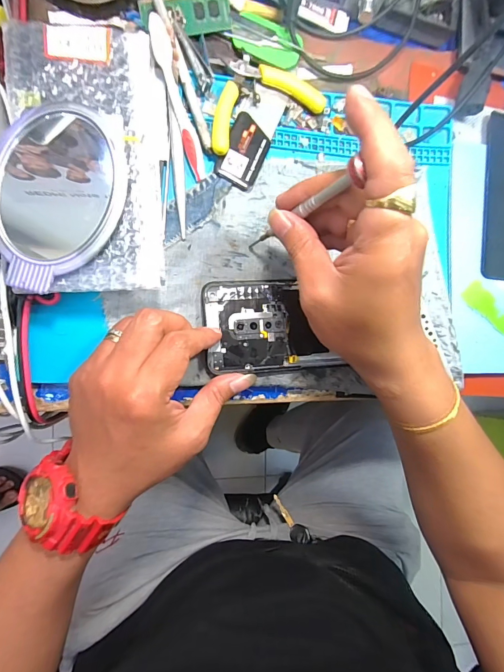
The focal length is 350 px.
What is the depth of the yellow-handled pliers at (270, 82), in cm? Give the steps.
Opposite edges: (210, 148), (326, 99)
Real size across the line of sight ≈ 10.0 cm
Size in pixels = √((326 − 210)² + (148 − 99)²) = 126 px
Depth = focal length × real size / size in pixels = 350 × 10.0 / 126 = 27.8 cm
